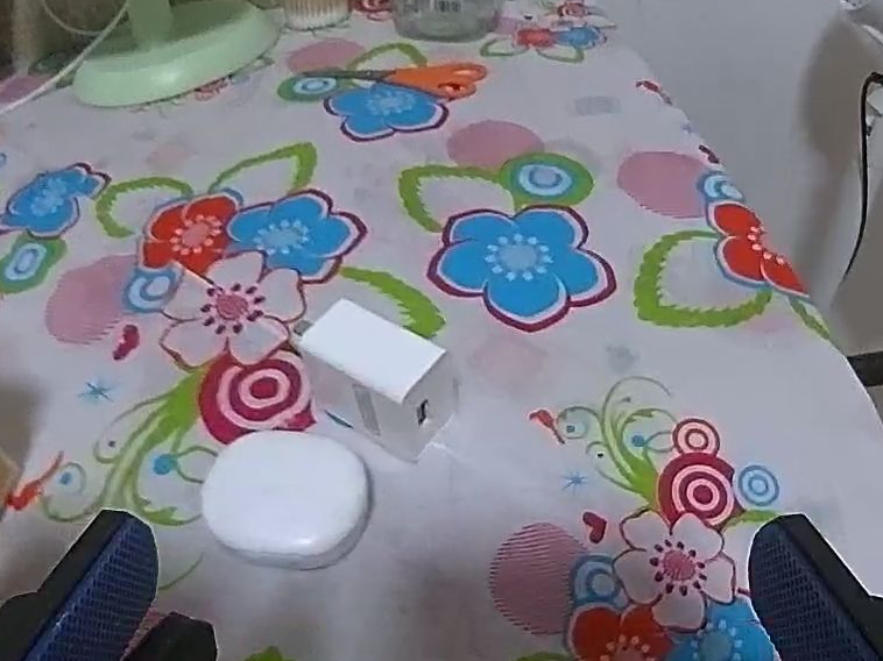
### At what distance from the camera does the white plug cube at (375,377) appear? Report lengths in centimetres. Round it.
22 cm.

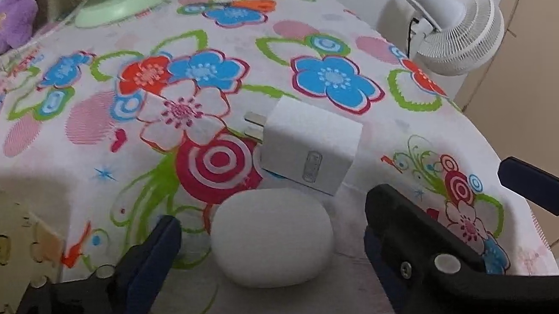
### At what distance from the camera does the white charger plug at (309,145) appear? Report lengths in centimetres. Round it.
12 cm.

